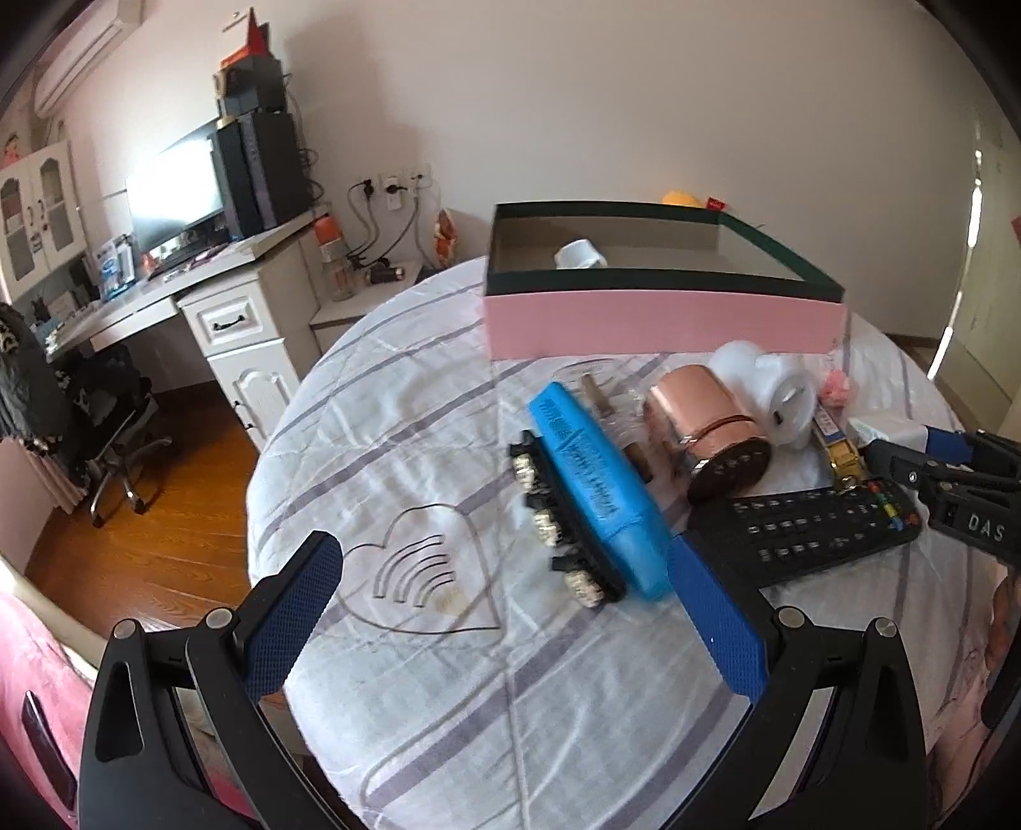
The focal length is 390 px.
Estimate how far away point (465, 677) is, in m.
0.111
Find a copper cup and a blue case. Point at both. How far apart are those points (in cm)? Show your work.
Copper cup: at (718, 451), depth ≈ 13.2 cm
Blue case: at (607, 491), depth ≈ 14.3 cm
Gap across the image ≈ 4.5 cm
Depth gap = 14.3 − 13.2 = 1.1 cm
Straight-line distance = √(gap across the image² + depth gap²) = √(4.5² + 1.1²) = 4.6 cm
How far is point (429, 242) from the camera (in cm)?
125.6
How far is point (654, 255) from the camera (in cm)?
39.2
